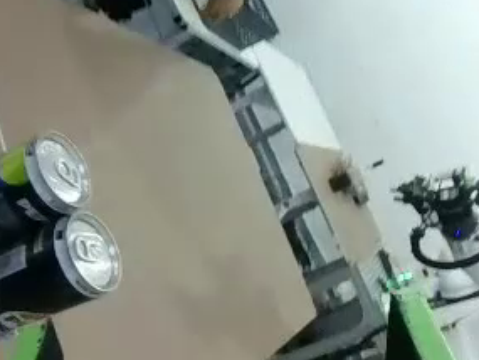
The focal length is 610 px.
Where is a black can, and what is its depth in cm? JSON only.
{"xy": [61, 270], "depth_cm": 35.2}
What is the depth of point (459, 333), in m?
3.06
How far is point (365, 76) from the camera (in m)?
4.71
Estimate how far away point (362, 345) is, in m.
2.94
